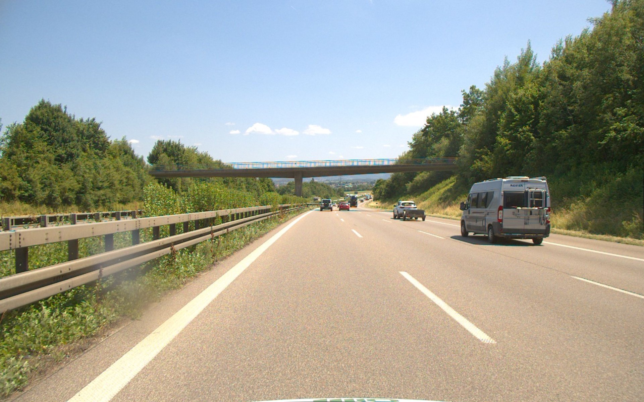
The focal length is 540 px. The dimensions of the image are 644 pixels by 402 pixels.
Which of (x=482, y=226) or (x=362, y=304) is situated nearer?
(x=362, y=304)

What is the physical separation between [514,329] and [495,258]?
28.5 ft

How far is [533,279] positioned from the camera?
1094 centimetres

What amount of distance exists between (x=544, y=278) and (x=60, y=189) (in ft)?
168

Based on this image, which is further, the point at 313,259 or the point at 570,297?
the point at 313,259

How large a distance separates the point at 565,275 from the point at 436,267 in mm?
2721

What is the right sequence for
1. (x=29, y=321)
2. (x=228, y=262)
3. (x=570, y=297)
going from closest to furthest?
(x=29, y=321) → (x=570, y=297) → (x=228, y=262)

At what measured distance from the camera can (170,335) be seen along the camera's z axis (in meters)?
5.98

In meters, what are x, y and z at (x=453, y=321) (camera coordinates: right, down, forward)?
(1.62, 1.51, 6.97)

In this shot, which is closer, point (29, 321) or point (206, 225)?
point (29, 321)

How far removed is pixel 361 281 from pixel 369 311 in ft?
8.70

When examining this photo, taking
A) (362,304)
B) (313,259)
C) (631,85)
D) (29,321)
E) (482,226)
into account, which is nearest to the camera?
(29,321)

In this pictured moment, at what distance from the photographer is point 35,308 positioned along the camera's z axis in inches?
228

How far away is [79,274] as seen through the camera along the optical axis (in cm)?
678

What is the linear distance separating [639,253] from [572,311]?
1104cm

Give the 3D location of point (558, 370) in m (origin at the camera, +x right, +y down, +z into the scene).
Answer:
(2.11, 1.50, 4.94)

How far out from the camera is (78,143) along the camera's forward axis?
190ft

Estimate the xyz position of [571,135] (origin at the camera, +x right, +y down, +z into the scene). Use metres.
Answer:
(20.64, -5.07, 45.85)

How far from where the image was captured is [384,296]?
862 cm

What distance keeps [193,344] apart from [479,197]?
19.4 metres

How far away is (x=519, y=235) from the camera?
778 inches

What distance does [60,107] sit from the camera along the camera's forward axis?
192 ft

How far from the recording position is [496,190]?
21.3m
